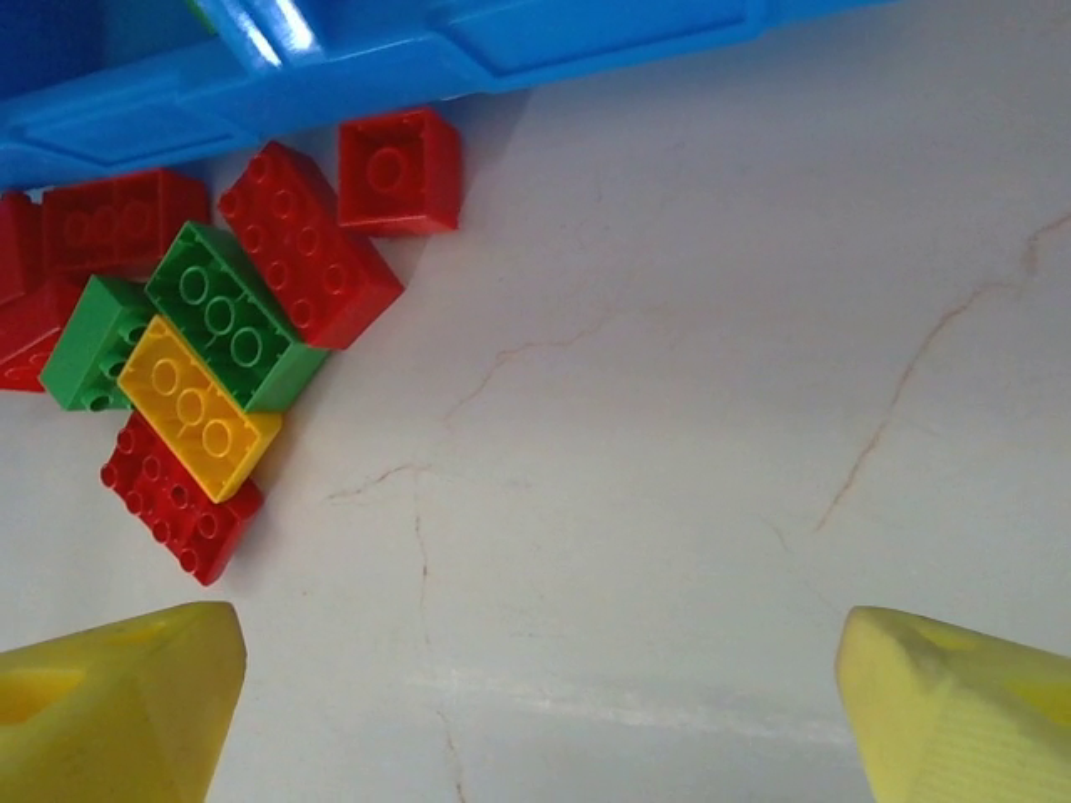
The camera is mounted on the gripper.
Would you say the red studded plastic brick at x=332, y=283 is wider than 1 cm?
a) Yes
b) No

a

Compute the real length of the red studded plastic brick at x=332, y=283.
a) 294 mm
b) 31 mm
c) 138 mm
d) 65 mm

d

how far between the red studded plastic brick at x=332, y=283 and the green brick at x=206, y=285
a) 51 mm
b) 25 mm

a

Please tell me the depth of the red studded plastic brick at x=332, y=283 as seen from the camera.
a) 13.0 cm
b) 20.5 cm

b

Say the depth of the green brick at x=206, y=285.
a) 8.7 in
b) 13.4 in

a

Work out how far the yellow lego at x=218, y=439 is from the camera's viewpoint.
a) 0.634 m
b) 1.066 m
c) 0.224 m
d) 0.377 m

c

